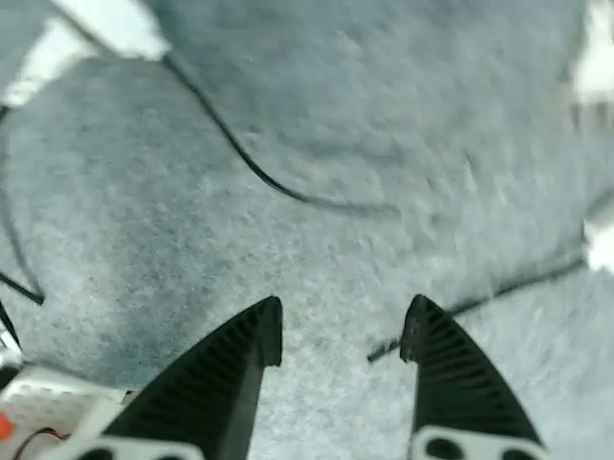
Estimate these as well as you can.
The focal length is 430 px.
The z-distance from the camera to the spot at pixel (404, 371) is 26.0 cm.
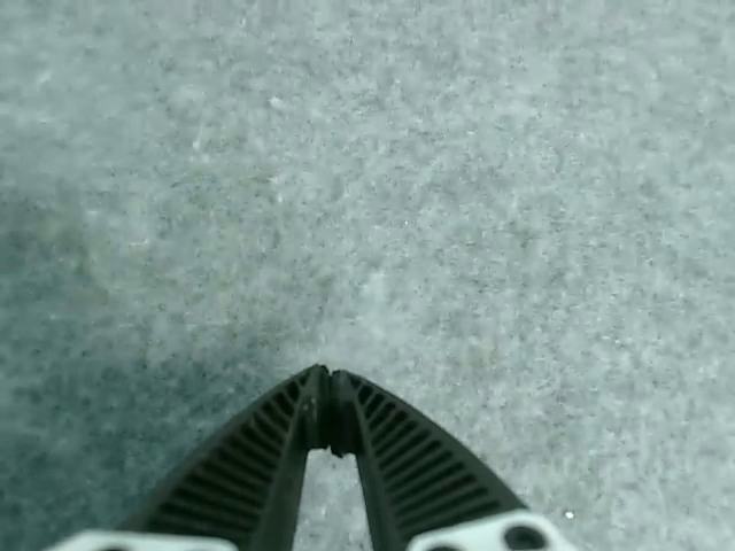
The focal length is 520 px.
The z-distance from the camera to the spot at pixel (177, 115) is 18.1 cm.
